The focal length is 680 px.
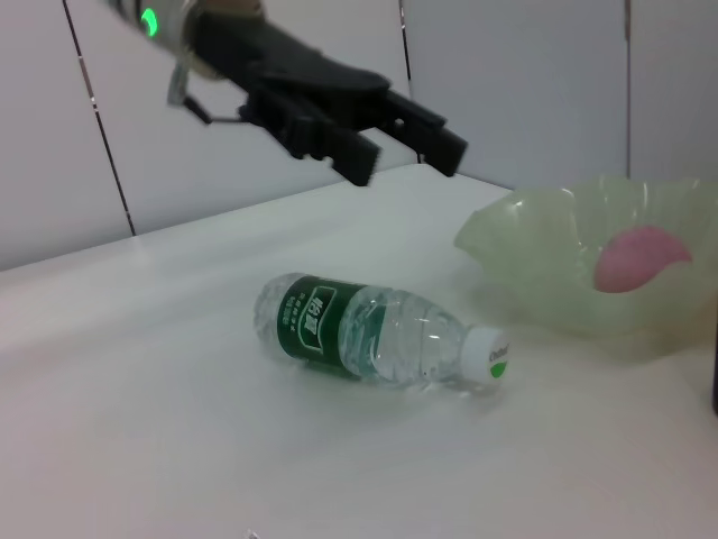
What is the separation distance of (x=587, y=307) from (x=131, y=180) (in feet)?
1.984

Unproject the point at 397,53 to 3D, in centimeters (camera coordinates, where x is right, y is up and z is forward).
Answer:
(4.2, 29.6, 92.6)

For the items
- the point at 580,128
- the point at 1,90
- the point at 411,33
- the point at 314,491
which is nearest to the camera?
the point at 314,491

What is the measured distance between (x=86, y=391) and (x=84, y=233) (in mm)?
391

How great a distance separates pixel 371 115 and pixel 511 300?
20.5cm

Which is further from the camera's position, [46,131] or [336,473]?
[46,131]

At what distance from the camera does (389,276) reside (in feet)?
1.998

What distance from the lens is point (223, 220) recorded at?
0.856 m

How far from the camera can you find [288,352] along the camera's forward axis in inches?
18.19

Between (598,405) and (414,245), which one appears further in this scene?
(414,245)

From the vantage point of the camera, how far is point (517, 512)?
321 millimetres

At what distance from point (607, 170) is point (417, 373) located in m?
0.332

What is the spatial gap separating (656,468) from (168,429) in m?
0.284

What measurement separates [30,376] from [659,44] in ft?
1.832

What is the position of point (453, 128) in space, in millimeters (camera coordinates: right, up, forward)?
(112, 183, 874)

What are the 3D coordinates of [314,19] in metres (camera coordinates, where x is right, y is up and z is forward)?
(-0.065, 0.318, 0.864)

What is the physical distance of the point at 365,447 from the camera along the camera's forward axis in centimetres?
38.5

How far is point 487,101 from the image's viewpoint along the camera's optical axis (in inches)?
30.91

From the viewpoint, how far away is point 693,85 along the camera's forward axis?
20.75 inches

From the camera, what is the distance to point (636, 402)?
38.6cm

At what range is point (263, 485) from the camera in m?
0.368

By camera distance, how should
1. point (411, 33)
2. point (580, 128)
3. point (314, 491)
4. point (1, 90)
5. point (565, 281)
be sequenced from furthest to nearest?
point (411, 33) > point (1, 90) > point (580, 128) > point (565, 281) > point (314, 491)

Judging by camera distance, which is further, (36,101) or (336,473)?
(36,101)
